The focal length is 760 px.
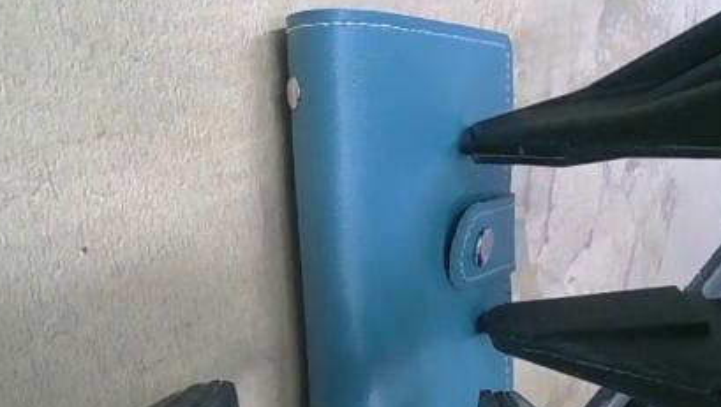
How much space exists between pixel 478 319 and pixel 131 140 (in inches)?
3.81

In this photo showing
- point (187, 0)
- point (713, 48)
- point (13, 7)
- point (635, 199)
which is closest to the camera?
point (13, 7)

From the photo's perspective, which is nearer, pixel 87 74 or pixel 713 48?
pixel 87 74

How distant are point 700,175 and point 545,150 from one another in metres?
0.335

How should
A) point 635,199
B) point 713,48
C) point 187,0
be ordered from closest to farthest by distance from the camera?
point 187,0 → point 713,48 → point 635,199

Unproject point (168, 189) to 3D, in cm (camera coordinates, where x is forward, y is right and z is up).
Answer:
(14.4, -3.6, 0.2)

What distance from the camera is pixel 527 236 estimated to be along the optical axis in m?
0.266

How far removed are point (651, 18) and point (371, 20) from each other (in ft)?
0.830

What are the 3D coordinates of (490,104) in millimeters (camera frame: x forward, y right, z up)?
(190, 32, 24)

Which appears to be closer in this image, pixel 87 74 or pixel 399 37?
pixel 87 74

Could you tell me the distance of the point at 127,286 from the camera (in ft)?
0.449

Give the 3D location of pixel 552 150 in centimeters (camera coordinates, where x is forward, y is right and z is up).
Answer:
(16.3, 4.1, 1.1)

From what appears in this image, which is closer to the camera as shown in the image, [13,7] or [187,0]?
[13,7]

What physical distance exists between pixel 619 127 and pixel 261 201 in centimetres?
7.5

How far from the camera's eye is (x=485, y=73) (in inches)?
7.37

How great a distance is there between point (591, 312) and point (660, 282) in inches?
9.39

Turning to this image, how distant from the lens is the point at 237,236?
6.19 inches

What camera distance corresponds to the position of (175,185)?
0.475ft

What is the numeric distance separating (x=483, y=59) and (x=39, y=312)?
11.6 cm

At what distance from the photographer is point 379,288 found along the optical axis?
16.1cm

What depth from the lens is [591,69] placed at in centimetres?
30.6

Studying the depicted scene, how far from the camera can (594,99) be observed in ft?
0.556

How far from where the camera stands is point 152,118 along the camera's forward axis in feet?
0.463
